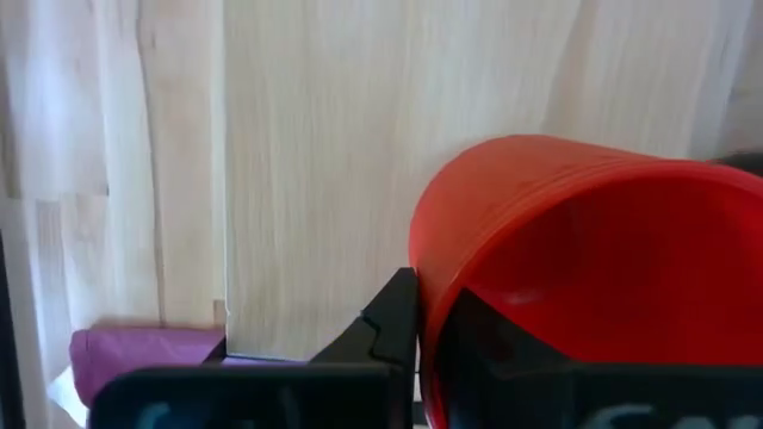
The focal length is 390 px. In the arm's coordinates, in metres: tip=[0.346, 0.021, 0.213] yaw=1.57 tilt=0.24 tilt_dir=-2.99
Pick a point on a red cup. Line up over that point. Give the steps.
Red cup: pixel (597, 237)
Going straight down, the gripper lands at: (413, 245)
Gap right in the image ~ 0.067 m
Gap up in the image ~ 0.009 m
Image right, in the arm's axes = (cos(yaw), sin(yaw)) = (cos(1.57), sin(1.57)) = (0.001, 1.000)
Image up, in the arm's axes = (-sin(yaw), cos(yaw)) = (-1.000, 0.001)
Move = gap right * image right + gap up * image up = 0.067 * (0.001, 1.000) + 0.009 * (-1.000, 0.001) = (-0.009, 0.067) m
Target = tip + move = (0.346, 0.021) + (-0.009, 0.067) = (0.337, 0.088) m
Distance to move = sqrt((-0.009)**2 + 0.067**2) = 0.068 m
Lined up before moving (within 0.02 m)? 0.068 >= 0.02, so no
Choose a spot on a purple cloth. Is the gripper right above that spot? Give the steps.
Purple cloth: pixel (110, 350)
Going straight down, the gripper lands at: (413, 245)
Gap right in the image ~ -0.260 m
Gap up in the image ~ -0.120 m
Image right, in the arm's axes = (cos(yaw), sin(yaw)) = (cos(1.57), sin(1.57)) = (0.001, 1.000)
Image up, in the arm's axes = (-sin(yaw), cos(yaw)) = (-1.000, 0.001)
Move = gap right * image right + gap up * image up = -0.260 * (0.001, 1.000) + (-0.120) * (-1.000, 0.001) = (0.120, -0.260) m
Target = tip + move = (0.346, 0.021) + (0.120, -0.260) = (0.466, -0.239) m
Distance to move = sqrt(0.120**2 + (-0.260)**2) = 0.286 m
Lined up (within 0.02 m)? 0.286 >= 0.02, so no
